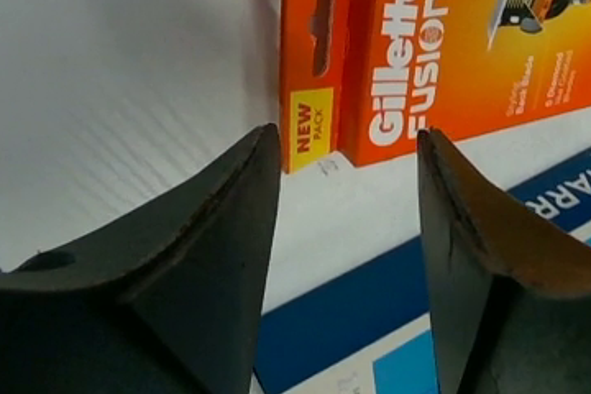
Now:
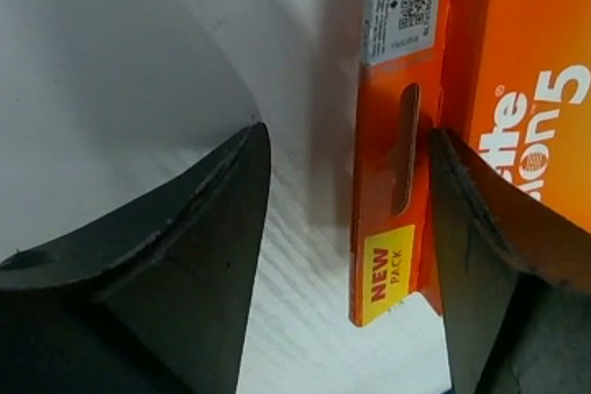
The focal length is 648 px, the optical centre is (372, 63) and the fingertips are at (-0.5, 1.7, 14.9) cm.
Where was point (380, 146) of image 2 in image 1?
[302, 12]
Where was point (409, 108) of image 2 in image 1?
out of view
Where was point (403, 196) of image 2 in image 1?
[322, 60]
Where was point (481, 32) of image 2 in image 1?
out of view
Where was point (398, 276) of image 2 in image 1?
[320, 133]
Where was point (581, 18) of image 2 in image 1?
out of view
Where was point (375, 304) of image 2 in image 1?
[300, 155]
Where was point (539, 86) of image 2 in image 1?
out of view
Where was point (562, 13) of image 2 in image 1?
out of view
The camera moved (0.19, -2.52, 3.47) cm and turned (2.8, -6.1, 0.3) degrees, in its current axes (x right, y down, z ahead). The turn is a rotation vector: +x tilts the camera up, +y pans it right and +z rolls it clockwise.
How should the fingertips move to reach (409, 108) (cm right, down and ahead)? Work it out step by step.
In image 1: out of view, so can't triangulate
Depth by eye ~ 14.2 cm
Right of the camera = (x - centre x) * depth / focal length = (409 - 372) * 14.2 / 648 = 0.8 cm
Down from the camera = (y - centre y) * depth / focal length = (108 - 63) * 14.2 / 648 = 1.0 cm
Offset = (right, down, depth) - fingertips = (0.8, 1.0, 14.2) - (-0.5, 1.7, 14.9) = (1.3, -0.7, -0.7) cm
Is that point where the fingertips would close? maybe
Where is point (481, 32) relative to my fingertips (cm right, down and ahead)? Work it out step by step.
In image 1: out of view, so can't triangulate
Depth by eye ~ 13.5 cm
Right of the camera = (x - centre x) * depth / focal length = (481 - 372) * 13.5 / 648 = 2.3 cm
Down from the camera = (y - centre y) * depth / focal length = (32 - 63) * 13.5 / 648 = -0.6 cm
Offset = (right, down, depth) - fingertips = (2.3, -0.6, 13.5) - (-0.5, 1.7, 14.9) = (2.8, -2.3, -1.4) cm
Is that point where the fingertips would close? no
